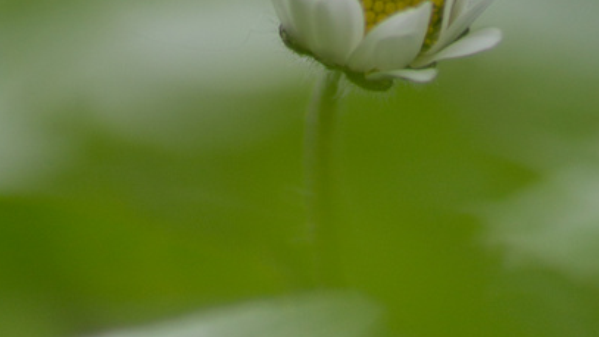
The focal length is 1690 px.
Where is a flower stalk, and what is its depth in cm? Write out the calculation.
Position in the image: (323, 184)
Edges: (323, 71), (324, 287)
Span in the image = sqrt((324 - 323)^2 + (287 - 71)^2) = 216 px
Physical span: about 1.2 cm
Depth = focal length * physical span / span in the image = 1690 * 1.2 / 216 = 9.4 cm
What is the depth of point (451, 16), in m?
0.09
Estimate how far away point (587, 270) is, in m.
0.10
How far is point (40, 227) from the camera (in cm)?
11.0
